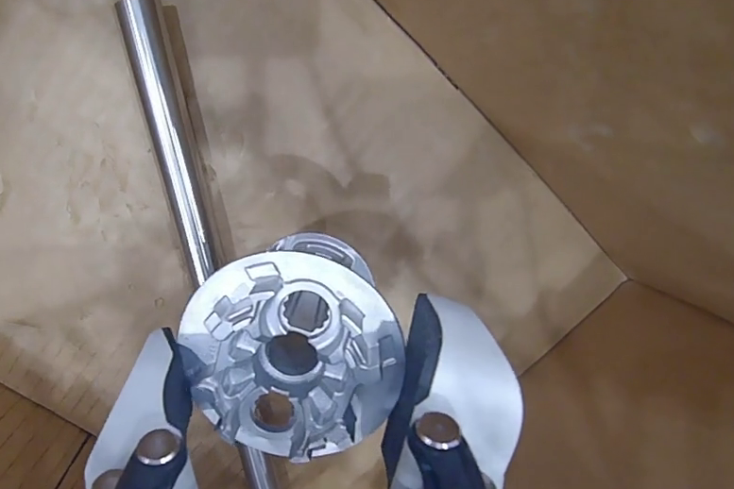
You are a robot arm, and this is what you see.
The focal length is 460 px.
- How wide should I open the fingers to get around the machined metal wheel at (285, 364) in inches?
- About 1.9 in
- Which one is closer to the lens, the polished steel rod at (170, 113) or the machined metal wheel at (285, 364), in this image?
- The machined metal wheel
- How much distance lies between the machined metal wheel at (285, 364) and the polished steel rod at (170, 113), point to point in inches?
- About 3.9 in
